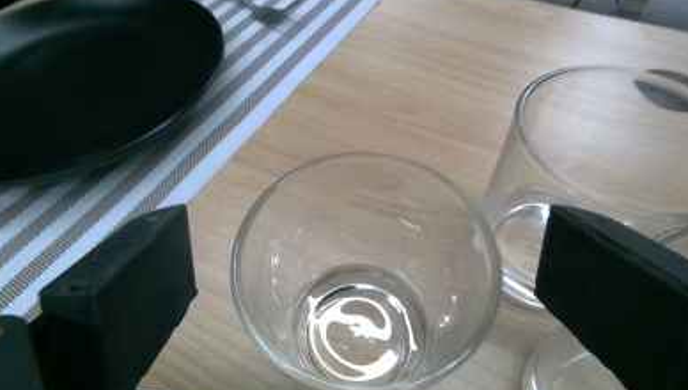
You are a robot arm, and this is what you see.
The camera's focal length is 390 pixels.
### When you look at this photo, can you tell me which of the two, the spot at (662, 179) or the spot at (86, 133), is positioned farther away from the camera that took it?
The spot at (86, 133)

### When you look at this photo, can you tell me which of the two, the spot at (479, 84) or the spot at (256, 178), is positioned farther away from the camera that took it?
The spot at (479, 84)

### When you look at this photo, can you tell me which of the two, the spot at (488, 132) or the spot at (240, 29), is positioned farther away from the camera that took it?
The spot at (240, 29)

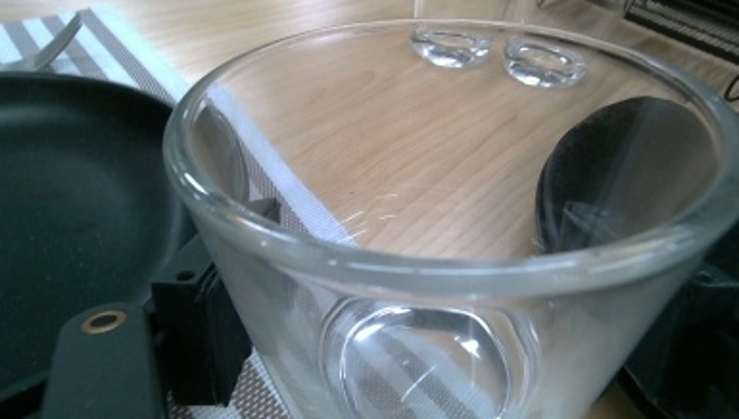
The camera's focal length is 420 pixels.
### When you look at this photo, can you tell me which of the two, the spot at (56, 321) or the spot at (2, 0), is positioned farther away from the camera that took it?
The spot at (2, 0)

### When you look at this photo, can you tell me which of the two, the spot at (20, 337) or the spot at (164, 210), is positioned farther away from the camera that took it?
The spot at (164, 210)

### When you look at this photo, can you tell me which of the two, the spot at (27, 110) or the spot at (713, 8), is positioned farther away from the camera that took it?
The spot at (713, 8)

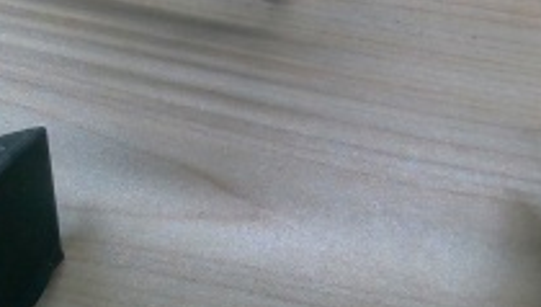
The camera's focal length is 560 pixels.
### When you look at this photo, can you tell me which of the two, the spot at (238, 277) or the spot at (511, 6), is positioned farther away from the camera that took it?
The spot at (511, 6)

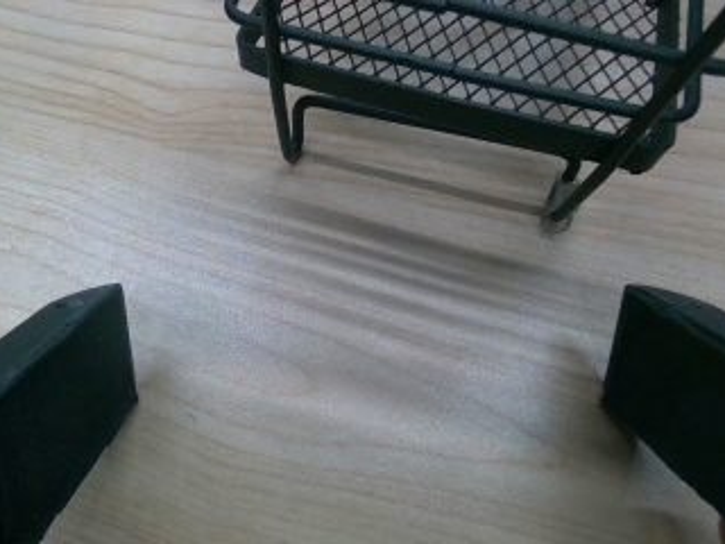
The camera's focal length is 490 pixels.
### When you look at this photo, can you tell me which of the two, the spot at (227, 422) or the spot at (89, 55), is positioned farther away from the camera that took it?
The spot at (89, 55)

